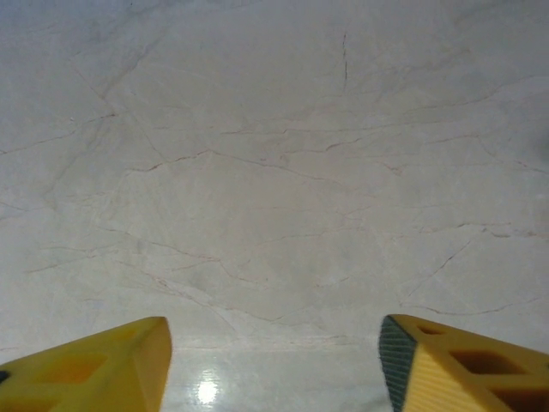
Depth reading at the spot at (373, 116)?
I'd say 25.5 centimeters.
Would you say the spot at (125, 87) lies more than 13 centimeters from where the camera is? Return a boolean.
True
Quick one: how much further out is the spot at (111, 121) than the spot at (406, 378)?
The spot at (111, 121) is farther by 18.9 centimeters.
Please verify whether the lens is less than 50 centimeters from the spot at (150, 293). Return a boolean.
True
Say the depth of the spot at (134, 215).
26.7 centimeters, roughly.
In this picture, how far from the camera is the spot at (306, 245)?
I'd estimate 26.0 centimeters.
